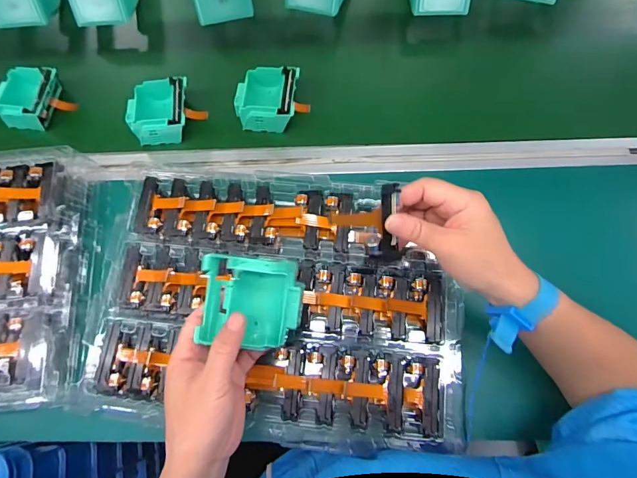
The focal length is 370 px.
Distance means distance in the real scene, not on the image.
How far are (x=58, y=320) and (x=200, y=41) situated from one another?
1.424ft

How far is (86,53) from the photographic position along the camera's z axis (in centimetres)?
55.4

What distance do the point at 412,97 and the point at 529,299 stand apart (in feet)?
1.192

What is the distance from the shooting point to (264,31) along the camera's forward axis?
0.558 metres

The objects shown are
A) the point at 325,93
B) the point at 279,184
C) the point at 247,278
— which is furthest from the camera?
the point at 325,93

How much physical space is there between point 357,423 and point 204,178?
308 millimetres

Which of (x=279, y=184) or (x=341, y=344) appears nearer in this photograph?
(x=341, y=344)

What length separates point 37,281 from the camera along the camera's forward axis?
38.8 cm

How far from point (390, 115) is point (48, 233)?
45.7cm

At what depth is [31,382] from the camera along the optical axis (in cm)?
36.2

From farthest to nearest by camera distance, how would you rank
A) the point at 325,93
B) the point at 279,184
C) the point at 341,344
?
the point at 325,93 → the point at 279,184 → the point at 341,344

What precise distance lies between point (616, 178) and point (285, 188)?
0.517 meters

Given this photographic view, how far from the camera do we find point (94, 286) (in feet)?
1.395

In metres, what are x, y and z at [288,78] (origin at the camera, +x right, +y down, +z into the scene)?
(-0.038, -0.206, 0.473)

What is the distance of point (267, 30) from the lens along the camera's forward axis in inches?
21.93

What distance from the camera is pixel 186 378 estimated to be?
0.927 feet

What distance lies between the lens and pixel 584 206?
64.0 cm

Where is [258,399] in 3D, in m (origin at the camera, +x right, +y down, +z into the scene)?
(-0.062, 0.166, 0.381)

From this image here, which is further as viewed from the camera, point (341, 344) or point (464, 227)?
point (341, 344)

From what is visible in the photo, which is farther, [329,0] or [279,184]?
[329,0]

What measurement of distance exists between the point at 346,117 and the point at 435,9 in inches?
7.49

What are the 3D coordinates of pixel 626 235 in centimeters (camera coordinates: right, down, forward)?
(49.2, -0.6, 58.5)

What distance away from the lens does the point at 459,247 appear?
0.285 m
